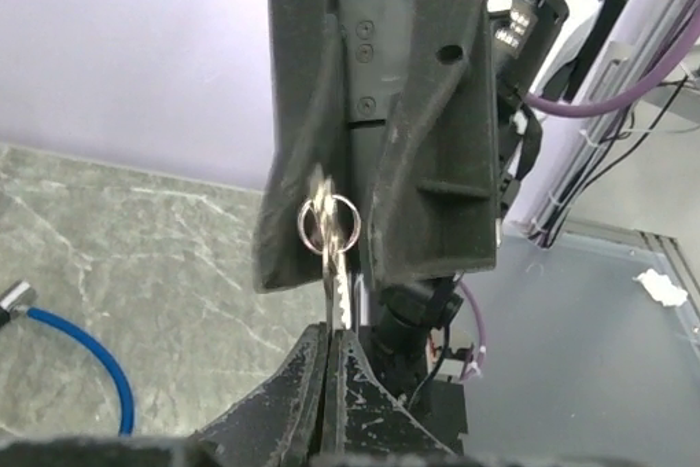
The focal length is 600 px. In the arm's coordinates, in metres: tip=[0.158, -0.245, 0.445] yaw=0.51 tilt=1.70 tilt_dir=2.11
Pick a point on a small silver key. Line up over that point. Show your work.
Small silver key: at (334, 280)
Going straight down, the gripper lands: below the picture
Gap right in the picture ≈ -0.002 m
Gap up in the picture ≈ 0.019 m
Picture right, in the arm's axes = (cos(yaw), sin(yaw)) = (cos(0.51), sin(0.51)) = (0.873, 0.488)
Picture up, in the arm's axes = (-sin(yaw), cos(yaw)) = (-0.488, 0.873)
Move = gap right · picture right + gap up · picture up = -0.002 · (0.873, 0.488) + 0.019 · (-0.488, 0.873) = (-0.011, 0.016) m
Target = tip + move = (0.158, -0.245) + (-0.011, 0.016) = (0.147, -0.229) m
Length of the move = √((-0.011)² + 0.016²) = 0.019 m
Lined up to begin with (within 0.02 m)? 0.019 < 0.02, so yes
